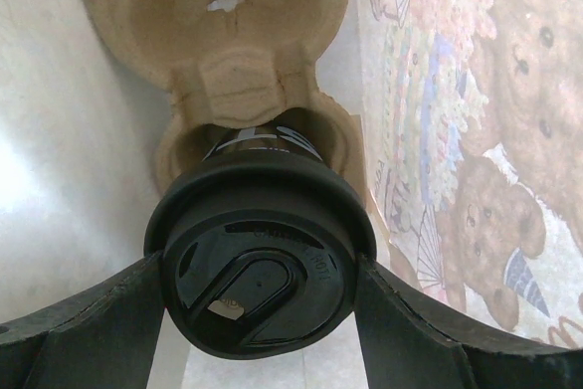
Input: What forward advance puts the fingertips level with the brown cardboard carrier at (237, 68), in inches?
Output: 3.3 in.
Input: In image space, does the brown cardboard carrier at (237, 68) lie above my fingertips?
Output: Yes.
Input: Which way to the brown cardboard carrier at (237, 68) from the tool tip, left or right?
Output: Left.
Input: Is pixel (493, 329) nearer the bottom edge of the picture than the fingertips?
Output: Yes.
